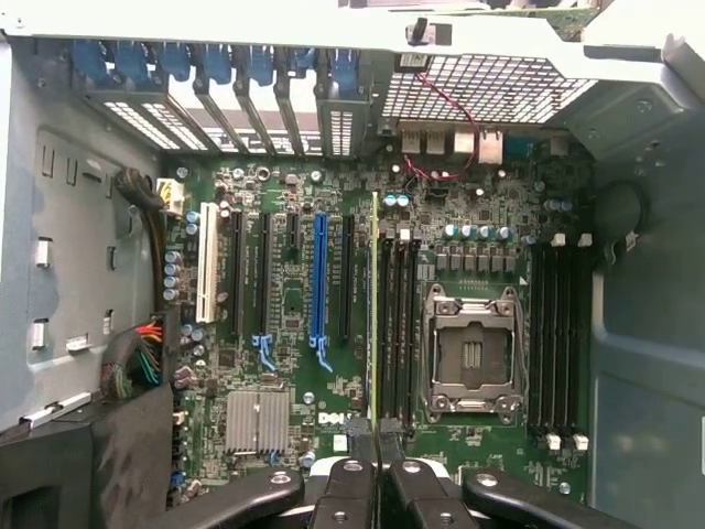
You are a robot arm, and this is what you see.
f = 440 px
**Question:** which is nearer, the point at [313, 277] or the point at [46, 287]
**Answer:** the point at [46, 287]

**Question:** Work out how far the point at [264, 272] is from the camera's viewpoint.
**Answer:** around 32.0 cm

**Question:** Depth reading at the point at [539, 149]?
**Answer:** around 33.4 cm

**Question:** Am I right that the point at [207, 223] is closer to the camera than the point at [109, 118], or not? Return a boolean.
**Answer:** false

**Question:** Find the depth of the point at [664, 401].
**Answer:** around 25.7 cm

